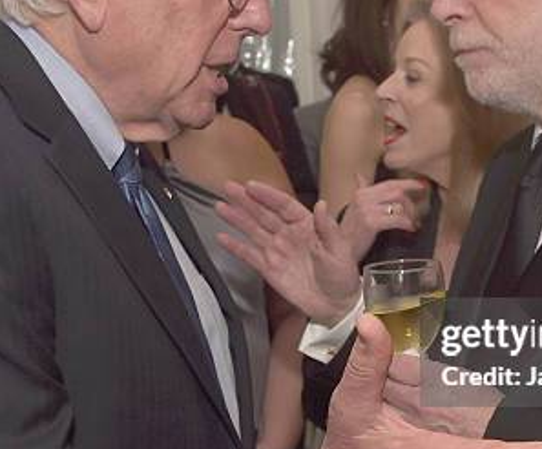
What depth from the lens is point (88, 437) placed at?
1.40 m

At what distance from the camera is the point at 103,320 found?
4.58 ft

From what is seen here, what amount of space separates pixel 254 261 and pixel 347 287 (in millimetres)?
151

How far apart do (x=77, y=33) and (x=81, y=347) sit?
38 centimetres

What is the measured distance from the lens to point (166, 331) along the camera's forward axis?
1.44 m

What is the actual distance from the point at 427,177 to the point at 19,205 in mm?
1465

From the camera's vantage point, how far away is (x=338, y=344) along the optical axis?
2.17 metres

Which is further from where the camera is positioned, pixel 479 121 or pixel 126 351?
pixel 479 121

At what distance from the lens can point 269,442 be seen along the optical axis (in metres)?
2.68

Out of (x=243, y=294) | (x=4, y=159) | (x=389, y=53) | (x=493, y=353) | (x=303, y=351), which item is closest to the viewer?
(x=4, y=159)

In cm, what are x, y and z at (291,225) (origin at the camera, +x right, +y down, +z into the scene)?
(3, 0, 214)

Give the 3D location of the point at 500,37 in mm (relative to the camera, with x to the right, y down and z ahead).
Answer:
(314, -255, 1879)

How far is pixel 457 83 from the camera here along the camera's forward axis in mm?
2674

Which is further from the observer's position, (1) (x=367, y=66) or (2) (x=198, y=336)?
(1) (x=367, y=66)

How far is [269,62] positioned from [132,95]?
4813mm

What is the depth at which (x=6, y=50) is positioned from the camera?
148 cm

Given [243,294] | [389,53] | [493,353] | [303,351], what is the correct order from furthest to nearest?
[389,53]
[243,294]
[303,351]
[493,353]

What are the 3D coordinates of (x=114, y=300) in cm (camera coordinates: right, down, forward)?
(-16, 8, 140)

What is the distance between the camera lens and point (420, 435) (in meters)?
1.11

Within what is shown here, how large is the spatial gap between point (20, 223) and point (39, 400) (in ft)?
0.58

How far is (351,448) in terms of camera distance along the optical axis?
1.12 m

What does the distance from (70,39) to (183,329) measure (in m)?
0.36
